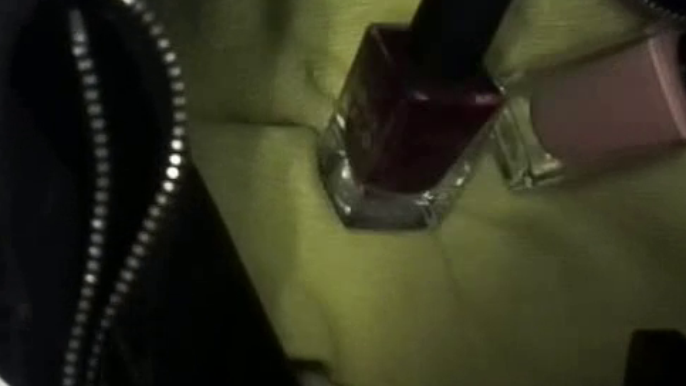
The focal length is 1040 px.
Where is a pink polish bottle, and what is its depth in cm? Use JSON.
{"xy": [605, 112], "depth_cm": 23.5}
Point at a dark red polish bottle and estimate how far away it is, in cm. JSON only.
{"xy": [422, 94], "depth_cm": 23.4}
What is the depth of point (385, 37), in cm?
24.0
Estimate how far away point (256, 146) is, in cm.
25.7
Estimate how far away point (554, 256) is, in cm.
25.9
